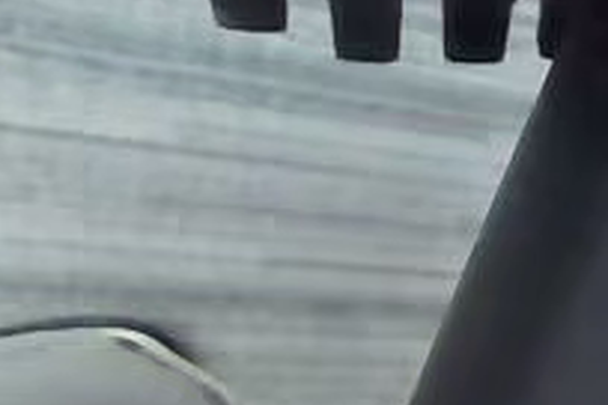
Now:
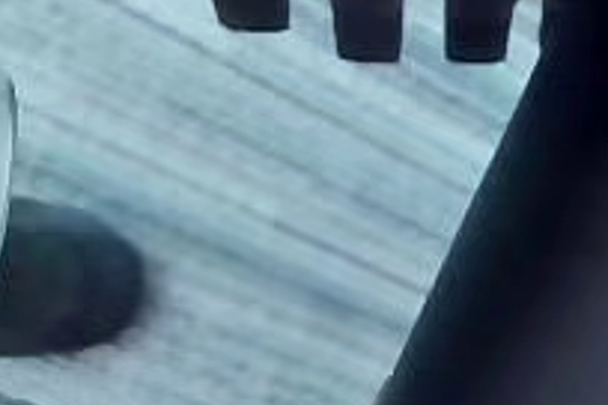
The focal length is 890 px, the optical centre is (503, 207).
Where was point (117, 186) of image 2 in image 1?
[132, 275]
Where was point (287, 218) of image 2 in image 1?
[274, 252]
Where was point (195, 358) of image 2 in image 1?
[242, 385]
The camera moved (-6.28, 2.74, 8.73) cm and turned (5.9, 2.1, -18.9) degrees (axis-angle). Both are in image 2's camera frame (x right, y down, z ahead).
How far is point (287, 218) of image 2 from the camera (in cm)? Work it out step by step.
In image 1: (274, 252)
Lens distortion: small
With the camera's turn undone = (274, 252) rotated by (-5.9, -2.1, 18.9) degrees = (221, 260)
Disparity in x = 221 − 287 = -66 px
Pixels from centre = 221 − 503 = -282 px
Depth = (focal length × move right − pixels from centre × move ahead) / disparity = (890 × (-6.28) − (-282) × 8.73) / (-66) = (-5589.2 − (-2461.86)) / (-66) = -3127.34 / (-66) = 47.4 cm
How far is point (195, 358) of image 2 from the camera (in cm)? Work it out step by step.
In image 1: (242, 385)
Lens distortion: small
With the camera's turn undone = (242, 385) rotated by (-5.9, -2.1, 18.9) degrees = (140, 380)
Disparity in x = 140 − 195 = -55 px
Pixels from centre = 140 − 503 = -363 px
Depth = (focal length × move right − pixels from centre × move ahead) / disparity = (890 × (-6.28) − (-363) × 8.73) / (-55) = (-5589.2 − (-3168.99)) / (-55) = -2420.21 / (-55) = 44.0 cm
